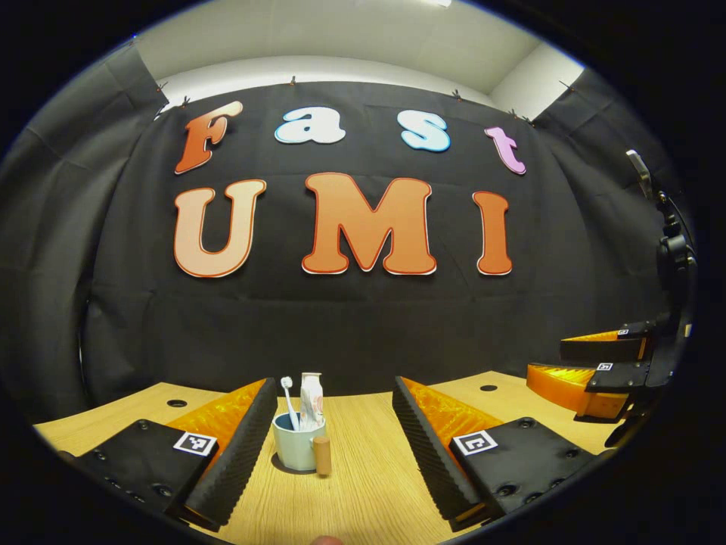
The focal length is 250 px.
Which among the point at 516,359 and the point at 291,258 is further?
the point at 516,359

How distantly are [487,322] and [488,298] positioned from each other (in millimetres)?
95

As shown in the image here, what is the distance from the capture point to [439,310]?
2.416 ft

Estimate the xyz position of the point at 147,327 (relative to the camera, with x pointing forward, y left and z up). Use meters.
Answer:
(0.543, 0.707, -0.204)

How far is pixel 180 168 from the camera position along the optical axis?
630 millimetres

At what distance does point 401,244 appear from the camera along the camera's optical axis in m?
0.721

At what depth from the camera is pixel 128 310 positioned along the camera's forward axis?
1.583 ft

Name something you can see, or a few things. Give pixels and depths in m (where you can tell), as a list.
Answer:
- toothpaste (311, 400)
- wooden desktop (365, 485)
- pale blue-green cup (297, 446): 0.266 m

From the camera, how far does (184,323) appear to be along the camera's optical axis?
583mm

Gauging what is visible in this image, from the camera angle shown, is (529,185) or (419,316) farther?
(529,185)

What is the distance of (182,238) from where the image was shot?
610mm

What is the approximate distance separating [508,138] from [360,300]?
46.98 inches

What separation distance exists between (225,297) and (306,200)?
1.349 feet

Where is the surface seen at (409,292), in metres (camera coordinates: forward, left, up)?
(0.724, -0.142, -0.068)

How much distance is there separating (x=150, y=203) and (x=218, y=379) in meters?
0.745

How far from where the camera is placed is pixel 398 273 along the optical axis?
0.714m

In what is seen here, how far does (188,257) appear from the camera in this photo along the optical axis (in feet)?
1.998

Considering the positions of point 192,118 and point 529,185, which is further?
point 529,185
